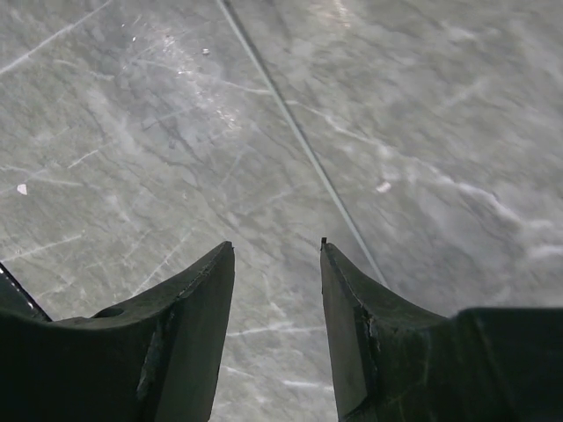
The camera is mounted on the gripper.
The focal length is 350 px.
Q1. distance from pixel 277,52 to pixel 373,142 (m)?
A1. That's roughly 0.073 metres.

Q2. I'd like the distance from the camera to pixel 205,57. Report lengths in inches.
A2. Maybe 8.0 inches.

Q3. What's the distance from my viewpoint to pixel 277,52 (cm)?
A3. It's 19.2 centimetres away.

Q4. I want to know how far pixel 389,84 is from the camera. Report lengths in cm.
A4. 18.2 centimetres or so.

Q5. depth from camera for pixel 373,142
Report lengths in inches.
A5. Approximately 7.5 inches.

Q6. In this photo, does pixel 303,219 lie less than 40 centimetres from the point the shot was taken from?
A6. Yes

